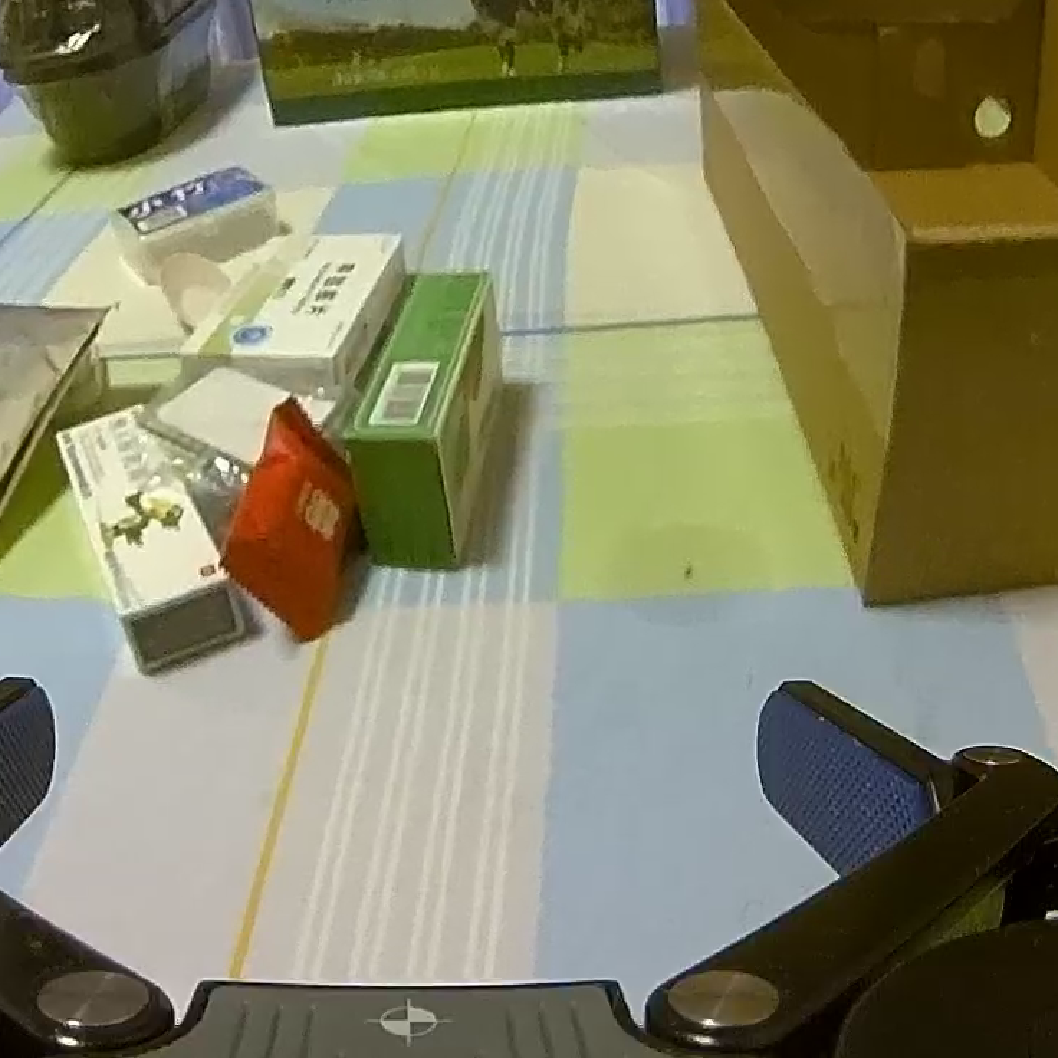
Question: If the left half of the photo were blacked out, could you still see the long white box at <153, 552>?
Answer: no

Question: Would the dark bowl-shaped container at <102, 42> fit inside a box that only just holds the red packet at <299, 538>?
Answer: no

Question: Starting from the centre of the picture, which direction leads away from the long white box at <153, 552>, left or right?
Answer: right

Question: Is the white medicine box at <304, 308> closer to the image's left edge than to its right edge?
Answer: yes

